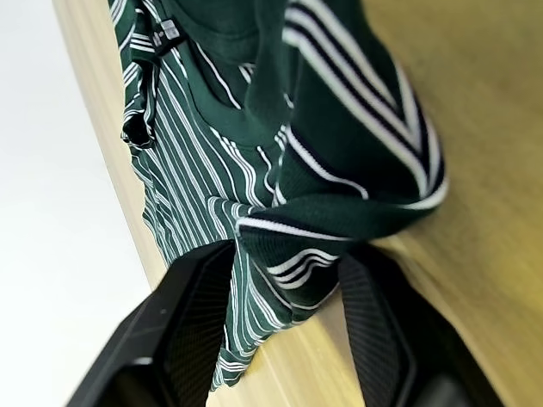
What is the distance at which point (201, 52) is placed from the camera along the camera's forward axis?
0.150m

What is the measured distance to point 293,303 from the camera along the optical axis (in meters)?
0.097

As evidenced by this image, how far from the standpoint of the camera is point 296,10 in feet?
0.225

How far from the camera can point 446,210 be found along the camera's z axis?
0.225ft

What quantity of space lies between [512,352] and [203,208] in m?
0.184

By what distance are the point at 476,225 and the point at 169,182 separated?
243mm

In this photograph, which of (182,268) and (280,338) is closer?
(182,268)

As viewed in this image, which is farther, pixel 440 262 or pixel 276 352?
pixel 276 352

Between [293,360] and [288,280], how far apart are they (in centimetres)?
9.8

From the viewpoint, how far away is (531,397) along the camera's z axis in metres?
0.062

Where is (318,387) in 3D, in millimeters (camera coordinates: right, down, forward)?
(26, 101, 137)

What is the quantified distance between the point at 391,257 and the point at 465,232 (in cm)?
2.0

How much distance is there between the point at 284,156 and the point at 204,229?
146 mm

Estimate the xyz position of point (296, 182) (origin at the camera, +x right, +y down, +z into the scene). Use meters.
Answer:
(0.008, -0.006, 0.080)

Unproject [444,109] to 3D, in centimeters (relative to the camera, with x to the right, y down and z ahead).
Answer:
(4.4, -2.4, 6.7)

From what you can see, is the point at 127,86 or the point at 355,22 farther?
the point at 127,86

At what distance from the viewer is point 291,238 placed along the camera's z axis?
0.074m

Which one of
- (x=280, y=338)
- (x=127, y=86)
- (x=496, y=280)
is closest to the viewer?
(x=496, y=280)

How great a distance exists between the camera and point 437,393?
4.5 cm

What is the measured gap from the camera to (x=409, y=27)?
0.071 meters

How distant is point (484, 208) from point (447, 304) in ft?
0.100

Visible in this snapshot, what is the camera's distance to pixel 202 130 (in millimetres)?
168

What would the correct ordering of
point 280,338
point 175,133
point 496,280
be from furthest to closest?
point 175,133
point 280,338
point 496,280
